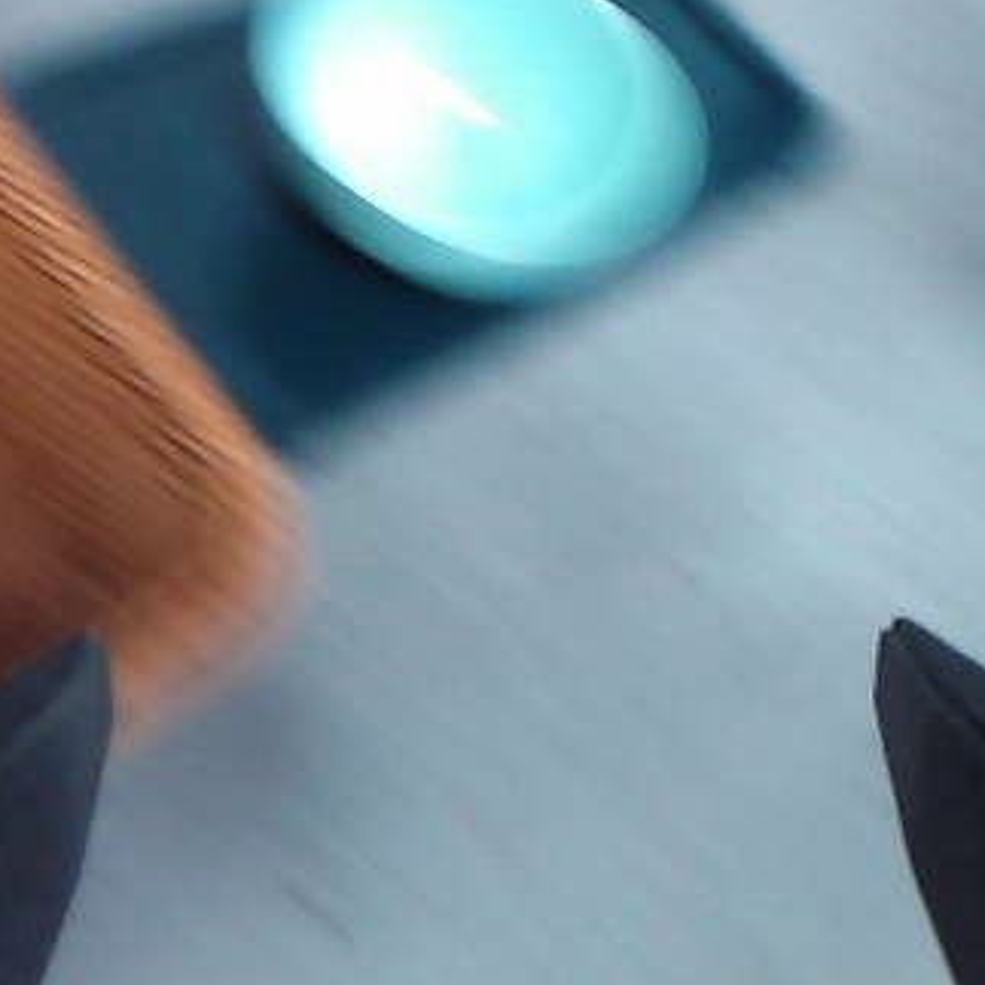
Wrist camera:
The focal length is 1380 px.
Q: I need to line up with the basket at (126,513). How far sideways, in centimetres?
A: left: 9.2
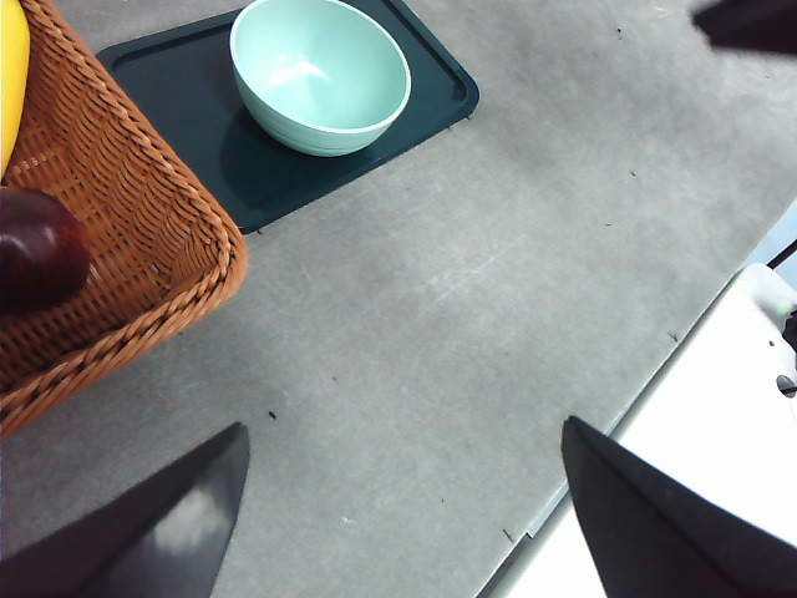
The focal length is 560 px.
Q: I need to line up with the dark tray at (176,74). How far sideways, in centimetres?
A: left: 16.4
